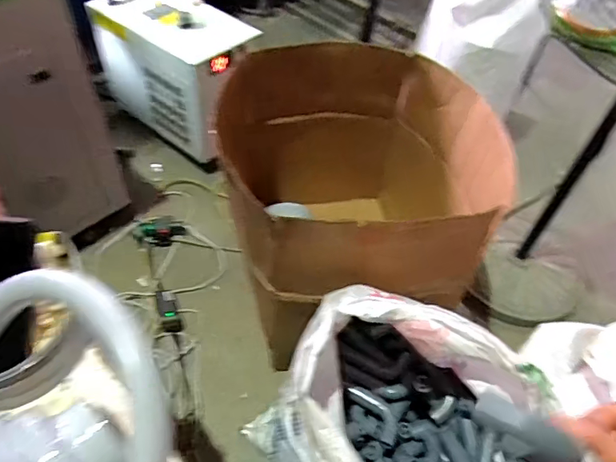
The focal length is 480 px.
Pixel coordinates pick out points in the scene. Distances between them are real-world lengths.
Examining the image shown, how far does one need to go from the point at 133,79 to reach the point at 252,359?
3.254 feet

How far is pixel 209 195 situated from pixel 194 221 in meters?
0.10

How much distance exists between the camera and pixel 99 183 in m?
1.27

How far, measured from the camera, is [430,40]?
5.618 ft

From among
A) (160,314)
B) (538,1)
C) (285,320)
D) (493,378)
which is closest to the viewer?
(493,378)

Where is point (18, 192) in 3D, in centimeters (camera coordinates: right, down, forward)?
(-72.7, -9.7, 119.7)

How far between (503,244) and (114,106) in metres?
1.44

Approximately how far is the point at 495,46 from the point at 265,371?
47.65 inches

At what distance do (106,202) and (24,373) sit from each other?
0.86 m

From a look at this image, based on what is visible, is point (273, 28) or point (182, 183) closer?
point (182, 183)

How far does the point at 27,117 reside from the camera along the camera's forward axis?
1.12m

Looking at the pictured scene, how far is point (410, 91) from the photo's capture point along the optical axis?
124.2 centimetres

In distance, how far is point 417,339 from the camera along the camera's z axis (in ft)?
2.20

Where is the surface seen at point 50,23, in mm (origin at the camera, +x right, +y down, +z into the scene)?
(-549, -442, 1017)

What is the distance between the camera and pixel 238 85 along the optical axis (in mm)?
1195

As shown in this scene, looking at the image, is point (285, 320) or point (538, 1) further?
point (538, 1)

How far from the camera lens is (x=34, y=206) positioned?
123.0 centimetres

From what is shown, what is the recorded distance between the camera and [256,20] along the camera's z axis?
2426mm

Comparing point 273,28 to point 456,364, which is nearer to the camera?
point 456,364

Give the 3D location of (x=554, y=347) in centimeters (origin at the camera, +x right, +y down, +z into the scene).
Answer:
(40.6, 19.2, 78.6)

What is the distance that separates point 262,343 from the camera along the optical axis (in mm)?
1294

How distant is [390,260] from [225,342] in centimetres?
57.5

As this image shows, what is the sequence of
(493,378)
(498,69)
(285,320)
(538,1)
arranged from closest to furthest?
1. (493,378)
2. (285,320)
3. (538,1)
4. (498,69)
